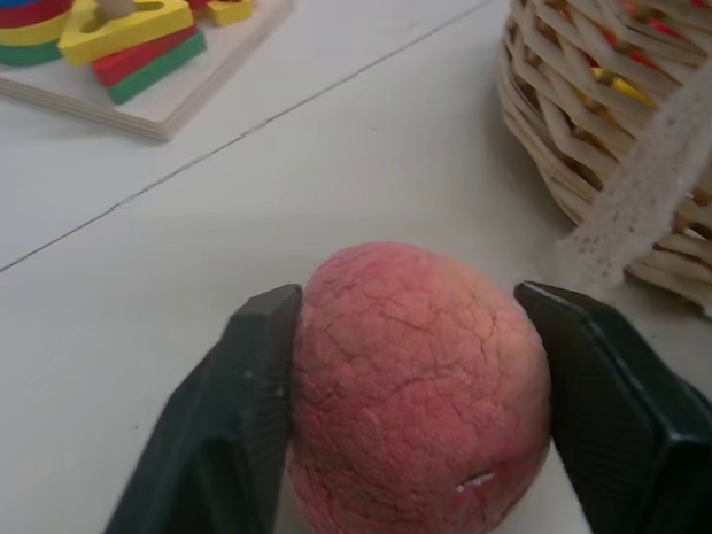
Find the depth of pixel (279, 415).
approximately 7.2 cm
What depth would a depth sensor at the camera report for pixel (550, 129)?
approximately 14.9 cm
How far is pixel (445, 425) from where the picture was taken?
approximately 7.0 cm
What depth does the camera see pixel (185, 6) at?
approximately 19.8 cm
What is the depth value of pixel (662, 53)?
approximately 11.1 cm
